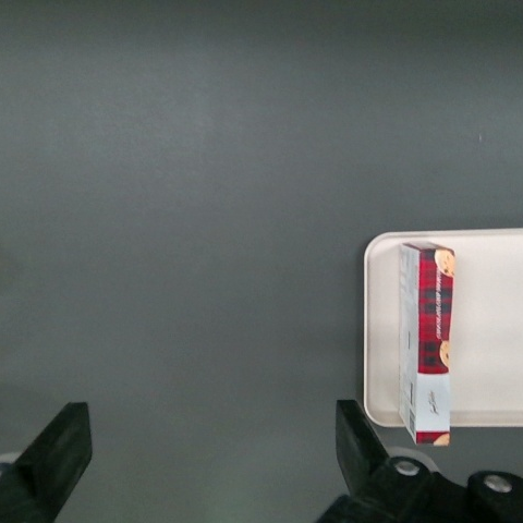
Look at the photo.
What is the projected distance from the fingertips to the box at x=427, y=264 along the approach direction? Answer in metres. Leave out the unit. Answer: 0.309
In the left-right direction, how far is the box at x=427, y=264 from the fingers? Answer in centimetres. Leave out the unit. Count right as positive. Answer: 22.2
